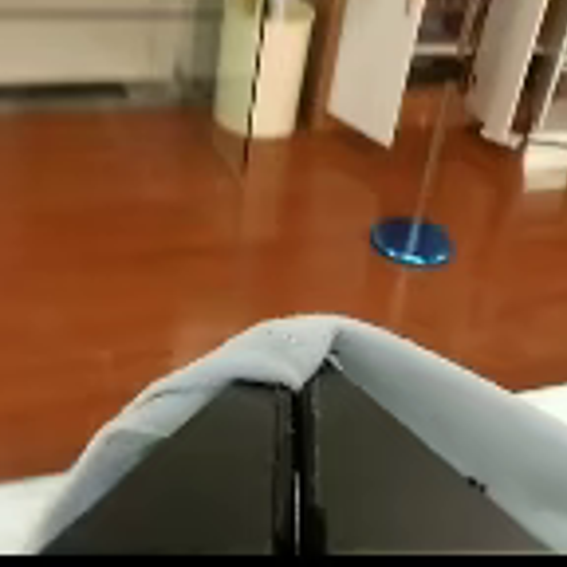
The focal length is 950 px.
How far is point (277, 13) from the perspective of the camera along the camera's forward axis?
2.509 metres

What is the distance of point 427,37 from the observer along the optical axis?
9.080 ft

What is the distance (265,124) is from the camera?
2.689 m

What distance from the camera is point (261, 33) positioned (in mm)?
2513

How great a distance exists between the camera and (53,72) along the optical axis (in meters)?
2.684

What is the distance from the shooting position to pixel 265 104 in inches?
104.49
